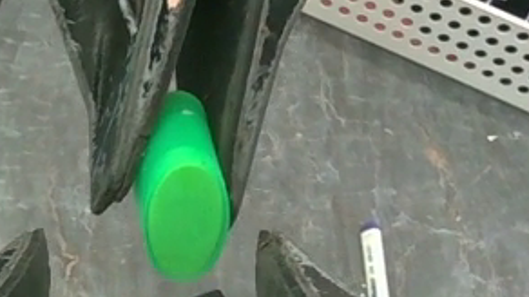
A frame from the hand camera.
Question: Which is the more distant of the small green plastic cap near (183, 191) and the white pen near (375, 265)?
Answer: the white pen

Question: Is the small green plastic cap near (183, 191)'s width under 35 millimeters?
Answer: yes

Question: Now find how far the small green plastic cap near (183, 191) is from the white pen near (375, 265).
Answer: 39.1 centimeters

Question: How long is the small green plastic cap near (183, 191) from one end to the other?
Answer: 3.5 centimeters

